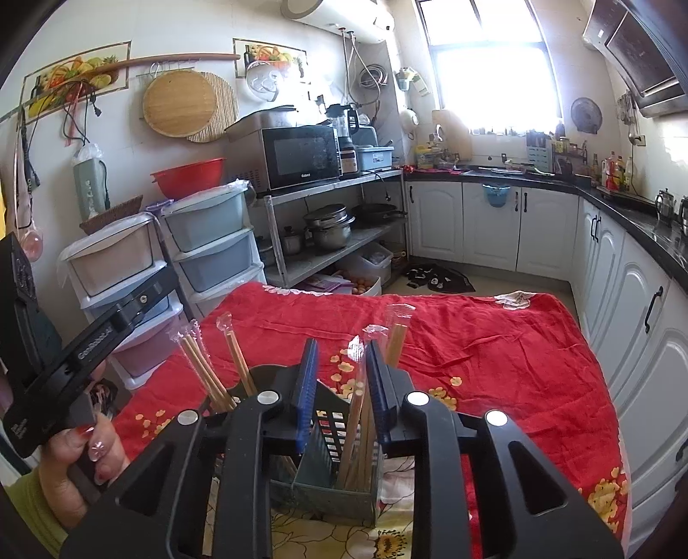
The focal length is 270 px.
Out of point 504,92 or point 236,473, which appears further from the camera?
point 504,92

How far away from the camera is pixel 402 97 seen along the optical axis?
176.8cm

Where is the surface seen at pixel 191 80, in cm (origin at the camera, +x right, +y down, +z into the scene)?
(-69.7, -94.0, 79.7)

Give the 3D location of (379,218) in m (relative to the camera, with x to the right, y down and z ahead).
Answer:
(0.256, -0.436, 1.736)

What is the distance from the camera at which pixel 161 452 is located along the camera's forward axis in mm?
50

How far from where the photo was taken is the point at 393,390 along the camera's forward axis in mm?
85

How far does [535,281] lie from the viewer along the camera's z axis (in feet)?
4.822

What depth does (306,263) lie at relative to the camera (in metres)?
1.241

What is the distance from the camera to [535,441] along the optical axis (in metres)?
0.203

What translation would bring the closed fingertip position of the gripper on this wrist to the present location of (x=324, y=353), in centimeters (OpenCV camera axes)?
(-2.8, 7.9, 29.3)

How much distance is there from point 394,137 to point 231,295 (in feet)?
6.140

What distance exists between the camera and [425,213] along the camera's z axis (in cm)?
178.4

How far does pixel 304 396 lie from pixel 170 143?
1.258 metres

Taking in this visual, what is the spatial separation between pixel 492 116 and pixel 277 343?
2.335 metres

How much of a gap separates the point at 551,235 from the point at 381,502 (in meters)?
1.764

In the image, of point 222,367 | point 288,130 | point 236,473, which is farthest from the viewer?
point 288,130

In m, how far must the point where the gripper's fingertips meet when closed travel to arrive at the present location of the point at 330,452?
0.178

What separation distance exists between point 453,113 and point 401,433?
2363mm

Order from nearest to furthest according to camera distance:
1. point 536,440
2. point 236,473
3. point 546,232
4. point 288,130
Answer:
point 236,473 → point 536,440 → point 288,130 → point 546,232

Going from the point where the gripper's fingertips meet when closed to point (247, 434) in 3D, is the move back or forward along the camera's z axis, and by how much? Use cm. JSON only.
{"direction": "back", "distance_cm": 6.9}

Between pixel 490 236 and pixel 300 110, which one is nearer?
pixel 300 110

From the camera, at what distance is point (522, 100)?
4.520 ft

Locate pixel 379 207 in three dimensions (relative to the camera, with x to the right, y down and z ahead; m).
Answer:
(0.267, -0.537, 1.818)

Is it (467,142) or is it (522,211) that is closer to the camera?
(522,211)

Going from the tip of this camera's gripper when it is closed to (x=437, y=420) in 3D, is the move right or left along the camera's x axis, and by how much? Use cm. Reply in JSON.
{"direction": "right", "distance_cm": 2.8}

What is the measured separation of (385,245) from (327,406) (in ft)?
5.784

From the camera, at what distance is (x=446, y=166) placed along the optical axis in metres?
1.680
